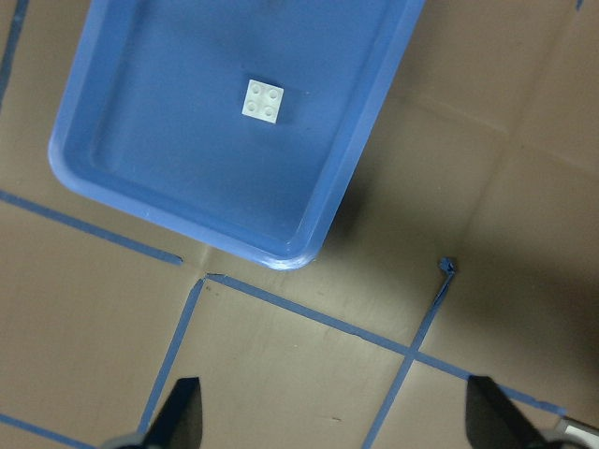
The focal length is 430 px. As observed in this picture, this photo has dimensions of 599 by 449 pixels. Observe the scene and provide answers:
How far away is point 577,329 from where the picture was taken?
18.74 inches

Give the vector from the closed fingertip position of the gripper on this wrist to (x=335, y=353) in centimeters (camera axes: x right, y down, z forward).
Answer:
(2.4, 8.5, 31.9)

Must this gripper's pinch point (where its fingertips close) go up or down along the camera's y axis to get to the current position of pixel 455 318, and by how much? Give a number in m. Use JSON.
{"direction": "down", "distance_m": 0.045}

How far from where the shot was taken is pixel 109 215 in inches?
17.83

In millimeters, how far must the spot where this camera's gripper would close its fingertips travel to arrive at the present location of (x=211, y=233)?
283

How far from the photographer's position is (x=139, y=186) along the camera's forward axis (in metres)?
0.439

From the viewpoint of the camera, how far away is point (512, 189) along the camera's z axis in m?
0.449

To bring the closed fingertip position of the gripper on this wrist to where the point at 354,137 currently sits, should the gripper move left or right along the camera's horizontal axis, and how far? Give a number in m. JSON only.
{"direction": "right", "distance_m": 0.036}

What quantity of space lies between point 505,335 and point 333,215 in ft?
0.785

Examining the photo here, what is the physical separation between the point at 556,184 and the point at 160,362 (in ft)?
1.526

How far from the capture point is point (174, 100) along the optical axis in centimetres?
43.2

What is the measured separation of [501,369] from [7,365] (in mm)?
551

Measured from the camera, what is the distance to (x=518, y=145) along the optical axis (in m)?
0.441

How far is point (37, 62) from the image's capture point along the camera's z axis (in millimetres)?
425

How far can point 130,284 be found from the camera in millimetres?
466

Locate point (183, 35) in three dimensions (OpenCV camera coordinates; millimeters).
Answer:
(-116, -184, 421)

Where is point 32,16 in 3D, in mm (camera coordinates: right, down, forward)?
(-264, -202, 418)

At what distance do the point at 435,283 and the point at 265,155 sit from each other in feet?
0.744

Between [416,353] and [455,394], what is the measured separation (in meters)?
0.068

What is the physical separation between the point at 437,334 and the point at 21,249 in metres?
0.456

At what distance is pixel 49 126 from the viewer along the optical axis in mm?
436

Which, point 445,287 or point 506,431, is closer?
point 506,431

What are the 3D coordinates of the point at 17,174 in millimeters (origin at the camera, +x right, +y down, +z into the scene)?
(-295, -51, 444)

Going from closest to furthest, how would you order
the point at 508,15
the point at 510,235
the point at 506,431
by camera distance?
the point at 506,431 → the point at 508,15 → the point at 510,235

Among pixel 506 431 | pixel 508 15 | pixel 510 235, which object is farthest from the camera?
pixel 510 235

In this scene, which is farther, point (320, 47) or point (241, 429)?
point (241, 429)

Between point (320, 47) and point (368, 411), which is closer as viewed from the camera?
point (320, 47)
